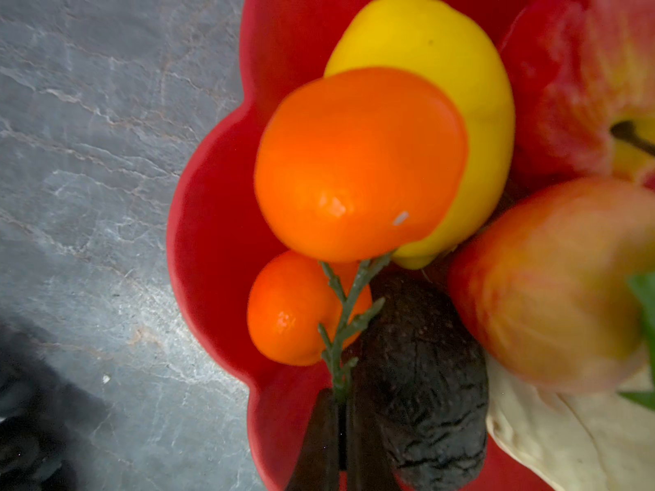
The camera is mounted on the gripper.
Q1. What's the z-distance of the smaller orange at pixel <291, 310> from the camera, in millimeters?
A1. 83 mm

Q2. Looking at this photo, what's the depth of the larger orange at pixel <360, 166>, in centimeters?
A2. 5.7 cm

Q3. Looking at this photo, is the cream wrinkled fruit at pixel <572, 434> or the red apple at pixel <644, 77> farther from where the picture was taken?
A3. The cream wrinkled fruit

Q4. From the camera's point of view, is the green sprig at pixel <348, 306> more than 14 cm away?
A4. No

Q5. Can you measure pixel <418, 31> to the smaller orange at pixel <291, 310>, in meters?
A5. 0.083 m

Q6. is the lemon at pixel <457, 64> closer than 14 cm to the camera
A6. Yes

